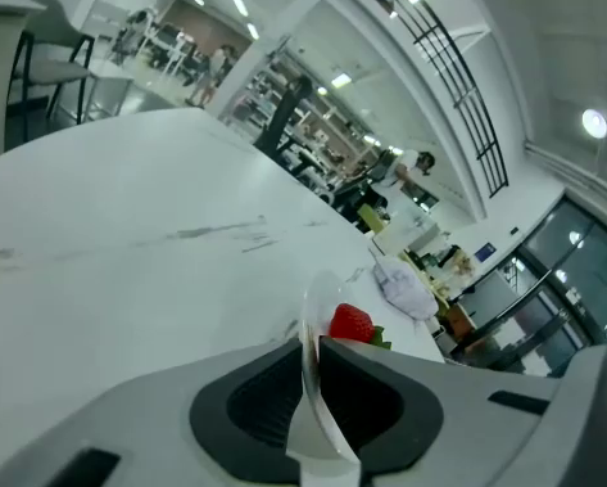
Which one is more distant from the lens: the spot at [457, 351] or the spot at [235, 185]?
a) the spot at [235, 185]
b) the spot at [457, 351]
-> b
What is the true 3D distance from the spot at [235, 185] to the spot at [457, 351]?
a) 9.014 metres
b) 5.491 metres
-> b
Using depth, how far is the spot at [393, 222] from the spot at [458, 202]?
a) 5.525 metres
b) 3.744 metres
-> a
Work out which of the spot at [458, 202] and the spot at [275, 316] is closer to the camera.
a) the spot at [458, 202]
b) the spot at [275, 316]
-> b
The spot at [243, 145] to the spot at [265, 341], how far?
a) 0.952 metres
b) 0.440 metres
-> b
The spot at [393, 222] closer than the spot at [265, 341]?
a) Yes
b) No
-> b
distance camera the spot at [243, 145]
a) 0.429 metres
b) 0.931 metres
-> a
